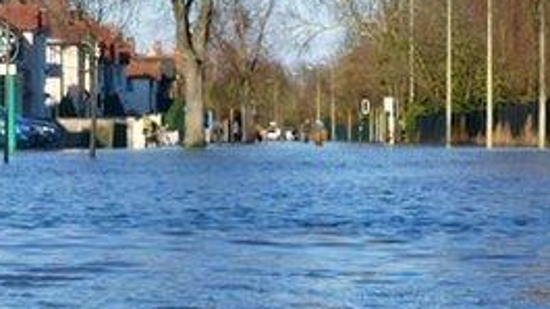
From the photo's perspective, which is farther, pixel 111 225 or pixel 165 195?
pixel 165 195

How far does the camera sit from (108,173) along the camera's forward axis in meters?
30.4

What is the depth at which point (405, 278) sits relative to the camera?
1101 centimetres

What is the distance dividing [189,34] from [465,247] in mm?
52439

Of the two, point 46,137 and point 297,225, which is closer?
point 297,225

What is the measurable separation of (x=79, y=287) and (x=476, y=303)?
1994 millimetres

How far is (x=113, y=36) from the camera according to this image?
239 ft

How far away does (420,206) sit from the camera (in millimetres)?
18992

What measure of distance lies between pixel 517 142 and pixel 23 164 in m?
39.0

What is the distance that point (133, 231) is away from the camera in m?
15.1

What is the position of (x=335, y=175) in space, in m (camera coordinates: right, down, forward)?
(0.82, 0.28, 29.77)

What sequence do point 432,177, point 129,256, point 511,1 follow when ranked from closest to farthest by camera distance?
point 129,256, point 432,177, point 511,1

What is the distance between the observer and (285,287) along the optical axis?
10512 millimetres

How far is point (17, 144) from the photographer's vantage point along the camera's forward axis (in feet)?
195

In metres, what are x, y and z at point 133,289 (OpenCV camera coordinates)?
(-0.67, 0.64, 10.32)

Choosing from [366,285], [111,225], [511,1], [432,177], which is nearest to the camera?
[366,285]

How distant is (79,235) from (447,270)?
12.6 ft

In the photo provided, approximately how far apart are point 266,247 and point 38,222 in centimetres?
334

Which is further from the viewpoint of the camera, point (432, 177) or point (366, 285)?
point (432, 177)

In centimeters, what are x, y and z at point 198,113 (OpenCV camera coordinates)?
(-237, -128, 6718)

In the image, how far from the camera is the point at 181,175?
1145 inches

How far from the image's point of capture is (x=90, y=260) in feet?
40.2

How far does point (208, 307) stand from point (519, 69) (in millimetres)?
65514
